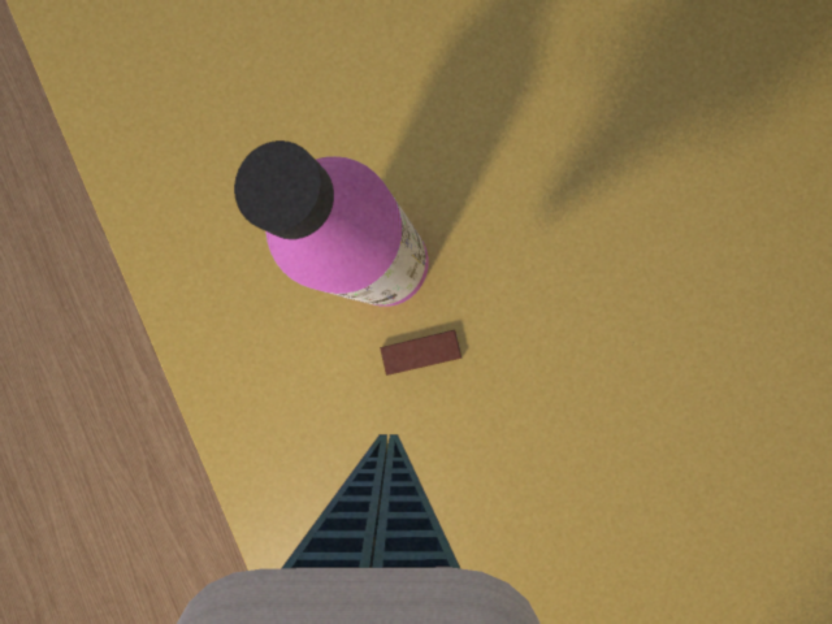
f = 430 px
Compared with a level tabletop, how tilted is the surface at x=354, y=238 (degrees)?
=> 62 deg
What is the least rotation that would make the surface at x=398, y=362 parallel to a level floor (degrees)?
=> 0 deg
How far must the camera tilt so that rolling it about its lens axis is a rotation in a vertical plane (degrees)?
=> 80 deg
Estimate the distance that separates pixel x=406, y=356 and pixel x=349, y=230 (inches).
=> 5.3 inches
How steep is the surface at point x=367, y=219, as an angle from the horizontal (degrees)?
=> 62 deg
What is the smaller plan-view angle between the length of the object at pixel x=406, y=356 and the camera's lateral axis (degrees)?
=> 13 deg
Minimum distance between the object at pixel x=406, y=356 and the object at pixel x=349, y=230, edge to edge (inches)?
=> 1.0 inches
